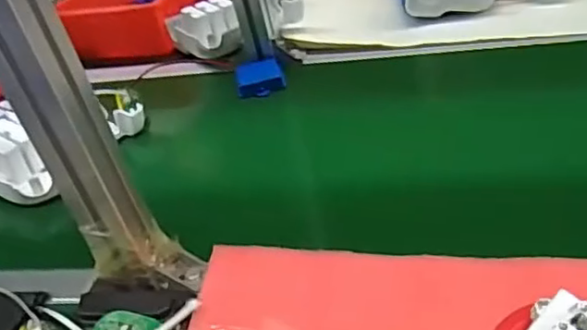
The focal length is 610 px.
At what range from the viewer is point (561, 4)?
2.902 feet

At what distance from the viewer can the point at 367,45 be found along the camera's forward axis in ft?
2.90

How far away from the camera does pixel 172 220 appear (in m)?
0.98

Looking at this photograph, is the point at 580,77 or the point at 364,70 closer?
the point at 580,77

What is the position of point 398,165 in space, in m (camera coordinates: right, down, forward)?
(0.182, 0.000, 1.026)

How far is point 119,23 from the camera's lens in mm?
1073

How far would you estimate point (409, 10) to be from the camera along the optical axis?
895 millimetres

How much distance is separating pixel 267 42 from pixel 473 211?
0.42 metres

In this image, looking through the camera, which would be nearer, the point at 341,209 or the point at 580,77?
the point at 580,77

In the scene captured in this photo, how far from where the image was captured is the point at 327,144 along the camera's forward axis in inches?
40.41

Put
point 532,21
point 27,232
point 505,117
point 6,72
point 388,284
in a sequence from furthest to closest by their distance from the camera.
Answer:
point 505,117 → point 532,21 → point 27,232 → point 388,284 → point 6,72

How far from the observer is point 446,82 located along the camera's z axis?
99.7 centimetres

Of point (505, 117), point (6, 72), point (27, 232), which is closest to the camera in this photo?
point (6, 72)

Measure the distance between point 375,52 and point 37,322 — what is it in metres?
0.58

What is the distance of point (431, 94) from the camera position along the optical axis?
3.317 ft

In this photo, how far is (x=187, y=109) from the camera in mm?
971

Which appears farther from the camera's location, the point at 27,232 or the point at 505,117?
the point at 505,117

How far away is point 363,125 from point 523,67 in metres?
0.27

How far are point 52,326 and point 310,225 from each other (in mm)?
574

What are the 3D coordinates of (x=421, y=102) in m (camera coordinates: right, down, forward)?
(0.219, -0.107, 1.026)

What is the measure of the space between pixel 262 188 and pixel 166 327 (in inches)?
22.04

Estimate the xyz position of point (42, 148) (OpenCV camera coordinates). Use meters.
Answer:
(-0.179, -0.011, 0.463)

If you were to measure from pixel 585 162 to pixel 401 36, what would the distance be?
328 mm
